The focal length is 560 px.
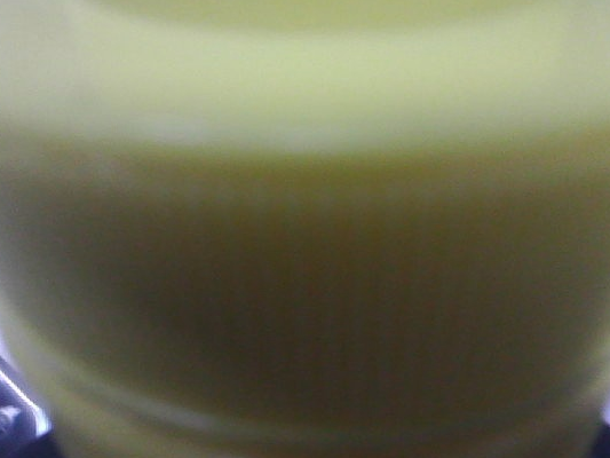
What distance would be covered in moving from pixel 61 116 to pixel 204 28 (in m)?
0.067

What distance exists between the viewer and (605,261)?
0.188 m

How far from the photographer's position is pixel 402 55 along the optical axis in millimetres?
209

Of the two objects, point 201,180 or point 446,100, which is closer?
point 201,180

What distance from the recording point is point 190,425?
3.24 inches

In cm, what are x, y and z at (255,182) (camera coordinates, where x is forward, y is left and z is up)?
(15.2, 1.3, 1.3)

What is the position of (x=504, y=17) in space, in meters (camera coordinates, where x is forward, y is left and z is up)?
(0.229, -0.080, 0.085)

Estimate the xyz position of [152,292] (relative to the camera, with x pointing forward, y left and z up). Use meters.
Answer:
(0.108, 0.029, -0.012)

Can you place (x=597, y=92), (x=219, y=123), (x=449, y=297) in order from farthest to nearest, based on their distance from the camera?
(x=597, y=92) → (x=219, y=123) → (x=449, y=297)

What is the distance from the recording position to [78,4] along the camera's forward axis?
0.202m

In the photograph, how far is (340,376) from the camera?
0.309 feet

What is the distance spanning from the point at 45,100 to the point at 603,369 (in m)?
0.196

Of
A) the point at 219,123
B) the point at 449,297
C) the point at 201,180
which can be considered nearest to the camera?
the point at 449,297

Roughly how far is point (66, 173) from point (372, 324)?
90 millimetres

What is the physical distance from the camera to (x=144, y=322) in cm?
10.2

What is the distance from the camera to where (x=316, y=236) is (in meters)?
0.128

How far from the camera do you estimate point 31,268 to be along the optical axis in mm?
131

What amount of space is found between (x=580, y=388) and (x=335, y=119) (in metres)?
0.108

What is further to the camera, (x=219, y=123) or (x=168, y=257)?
(x=219, y=123)

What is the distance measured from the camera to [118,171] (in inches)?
5.73

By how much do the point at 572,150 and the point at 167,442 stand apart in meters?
0.157

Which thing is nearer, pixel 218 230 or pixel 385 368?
pixel 385 368
